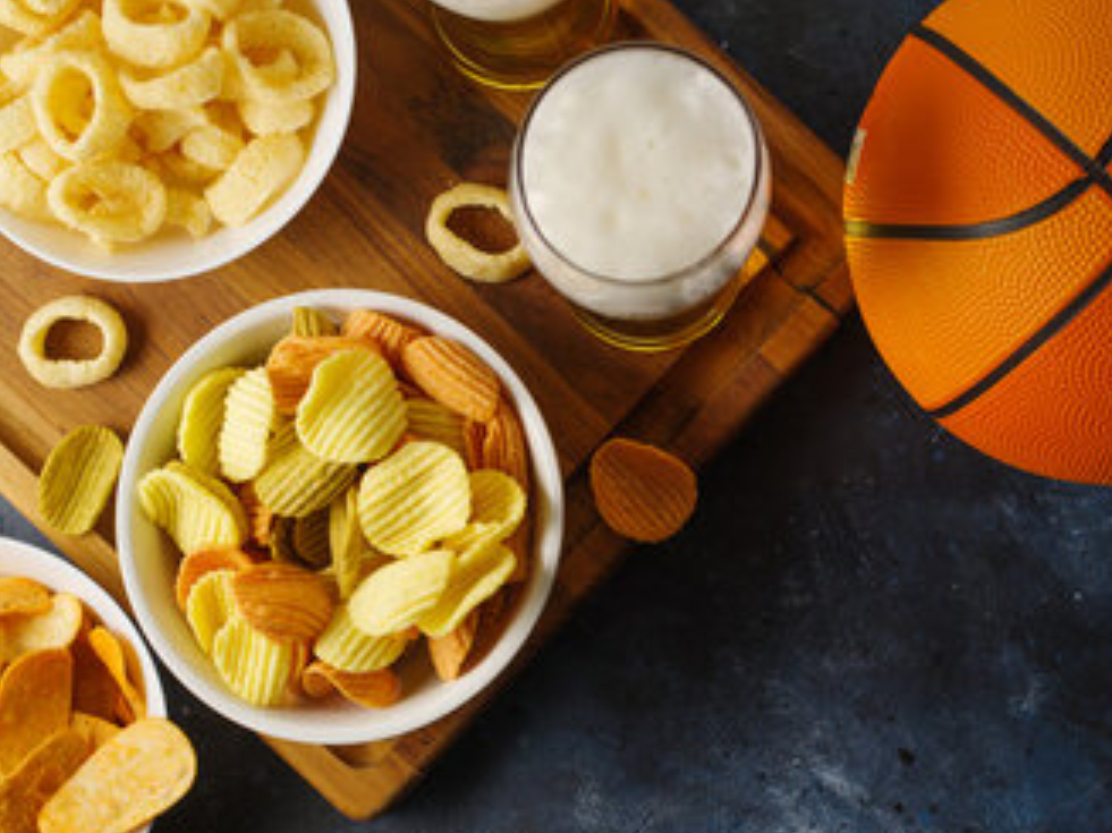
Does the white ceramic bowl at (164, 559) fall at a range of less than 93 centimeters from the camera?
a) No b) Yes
b)
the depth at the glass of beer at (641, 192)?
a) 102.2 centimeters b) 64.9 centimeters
b)
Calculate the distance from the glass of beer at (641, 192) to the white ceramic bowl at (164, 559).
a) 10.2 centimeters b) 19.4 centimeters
b)
